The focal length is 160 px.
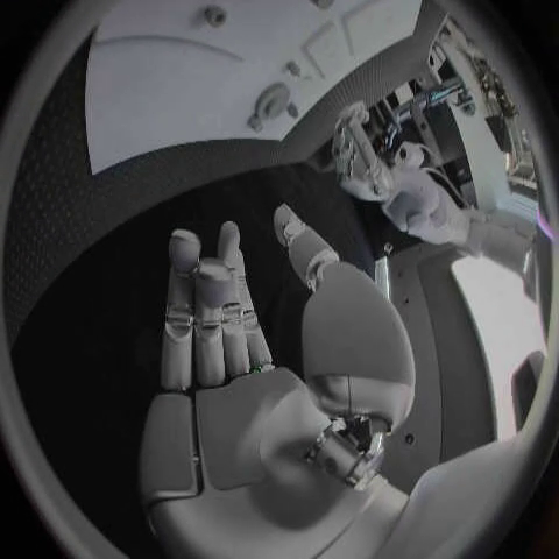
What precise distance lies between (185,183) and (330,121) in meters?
0.469

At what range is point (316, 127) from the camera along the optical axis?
1.284 feet

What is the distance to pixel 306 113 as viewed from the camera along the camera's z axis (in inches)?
11.28

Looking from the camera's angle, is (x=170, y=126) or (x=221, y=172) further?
(x=221, y=172)

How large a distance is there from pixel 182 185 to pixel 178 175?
0.033 meters

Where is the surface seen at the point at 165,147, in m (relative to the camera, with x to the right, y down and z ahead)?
(-0.135, -0.131, 0.140)

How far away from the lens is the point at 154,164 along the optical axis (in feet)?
0.485

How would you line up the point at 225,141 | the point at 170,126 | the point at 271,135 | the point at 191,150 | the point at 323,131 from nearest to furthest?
1. the point at 170,126
2. the point at 191,150
3. the point at 225,141
4. the point at 271,135
5. the point at 323,131

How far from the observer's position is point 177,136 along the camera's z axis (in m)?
0.140

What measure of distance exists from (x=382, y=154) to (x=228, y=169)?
2.208 metres

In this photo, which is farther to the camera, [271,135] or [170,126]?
[271,135]

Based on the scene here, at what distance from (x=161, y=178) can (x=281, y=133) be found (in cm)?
27.7

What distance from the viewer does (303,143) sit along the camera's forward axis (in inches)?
18.36

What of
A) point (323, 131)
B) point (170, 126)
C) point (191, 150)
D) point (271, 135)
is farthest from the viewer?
point (323, 131)

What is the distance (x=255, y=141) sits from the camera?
28.4 centimetres

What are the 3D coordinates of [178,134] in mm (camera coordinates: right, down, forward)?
(-117, -142, 139)

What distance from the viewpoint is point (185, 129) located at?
0.463ft

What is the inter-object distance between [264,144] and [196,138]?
8.03 inches

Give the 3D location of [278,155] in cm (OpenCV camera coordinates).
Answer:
(1.3, -31.3, 43.7)

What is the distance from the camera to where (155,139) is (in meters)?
0.117

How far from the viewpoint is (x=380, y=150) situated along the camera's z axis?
1517 millimetres

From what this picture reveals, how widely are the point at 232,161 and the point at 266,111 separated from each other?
13.3cm
